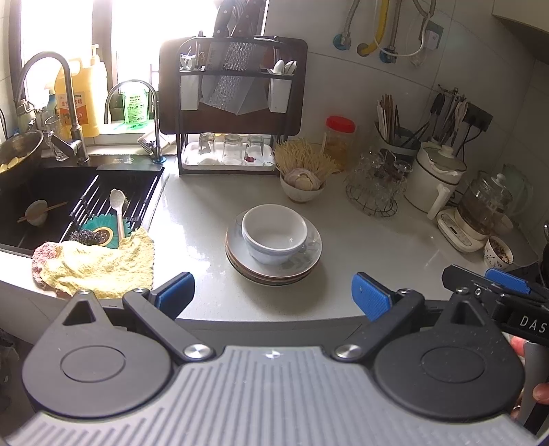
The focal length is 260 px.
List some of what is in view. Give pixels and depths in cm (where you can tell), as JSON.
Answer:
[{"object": "dark sink", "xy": [51, 192]}, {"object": "yellow cloth", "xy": [100, 263], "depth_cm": 42.0}]

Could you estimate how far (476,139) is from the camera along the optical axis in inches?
34.31

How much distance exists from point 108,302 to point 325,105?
32.22 inches

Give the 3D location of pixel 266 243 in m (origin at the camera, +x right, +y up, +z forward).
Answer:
(-0.016, -0.055, 0.511)

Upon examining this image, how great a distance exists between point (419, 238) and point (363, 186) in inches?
8.77

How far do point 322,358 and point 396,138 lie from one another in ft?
2.894

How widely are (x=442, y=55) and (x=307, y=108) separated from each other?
1.833 feet

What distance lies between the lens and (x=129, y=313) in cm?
7.9

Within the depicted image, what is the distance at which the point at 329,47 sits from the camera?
2.096 ft

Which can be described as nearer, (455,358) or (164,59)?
(455,358)

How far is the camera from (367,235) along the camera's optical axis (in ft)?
2.039

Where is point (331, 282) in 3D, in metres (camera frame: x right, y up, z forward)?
(0.116, -0.135, 0.500)

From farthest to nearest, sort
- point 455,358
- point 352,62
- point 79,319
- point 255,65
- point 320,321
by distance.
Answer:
point 352,62 > point 255,65 > point 320,321 > point 79,319 > point 455,358

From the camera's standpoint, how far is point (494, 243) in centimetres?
61.5

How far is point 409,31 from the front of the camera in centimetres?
58.6

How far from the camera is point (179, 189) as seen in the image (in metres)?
0.643

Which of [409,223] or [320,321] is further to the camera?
[409,223]

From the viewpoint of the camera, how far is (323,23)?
58.5 centimetres
